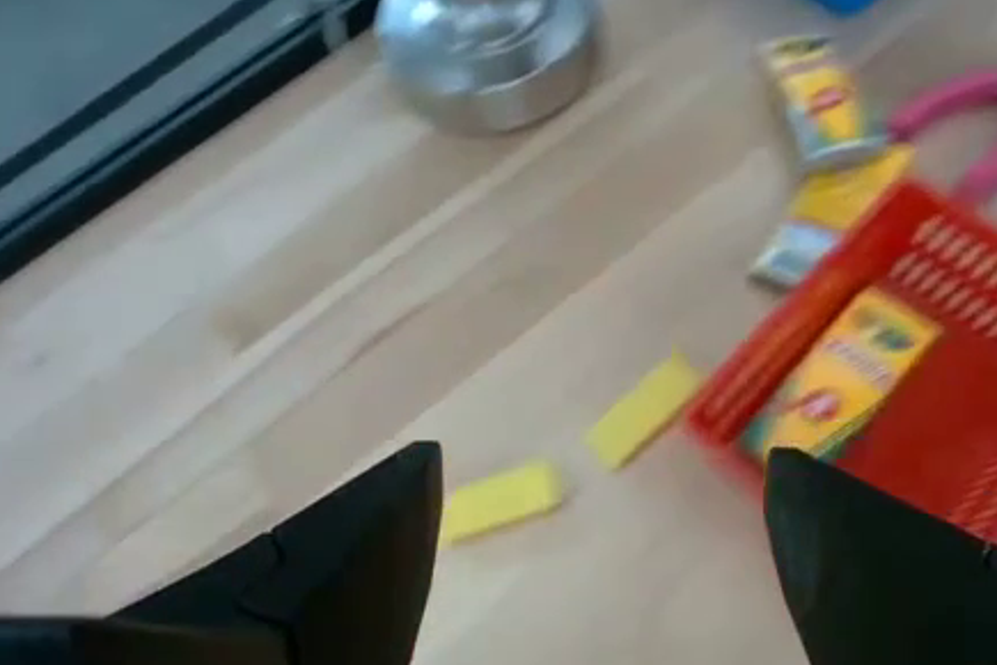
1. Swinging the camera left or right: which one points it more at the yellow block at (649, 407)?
Right
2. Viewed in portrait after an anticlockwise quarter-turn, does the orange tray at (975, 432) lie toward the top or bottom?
Top
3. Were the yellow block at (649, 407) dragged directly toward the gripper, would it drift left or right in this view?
Left
